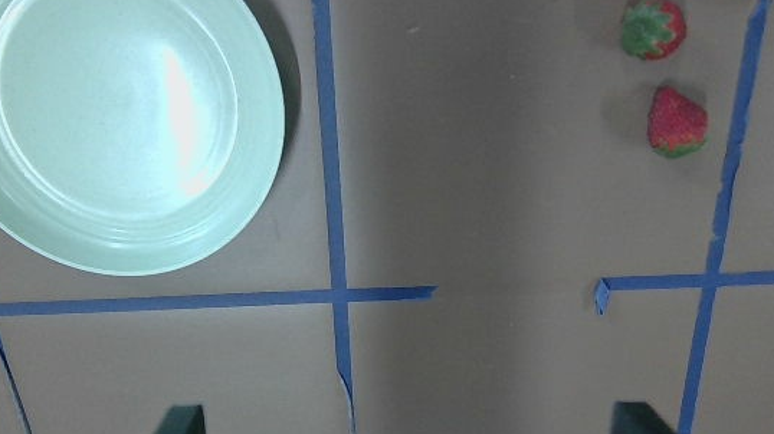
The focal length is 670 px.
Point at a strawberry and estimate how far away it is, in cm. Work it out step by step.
Location: (652, 23)
Endpoints: (653, 0), (653, 59)
Span in the image = 59 - 0 = 59 px
Physical span ≈ 3.0 cm
Distance = focal length · physical span / span in the image = 670 · 3.0 / 59 = 34.1 cm
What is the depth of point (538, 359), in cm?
45.6
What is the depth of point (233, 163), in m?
0.39
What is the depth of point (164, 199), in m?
0.41
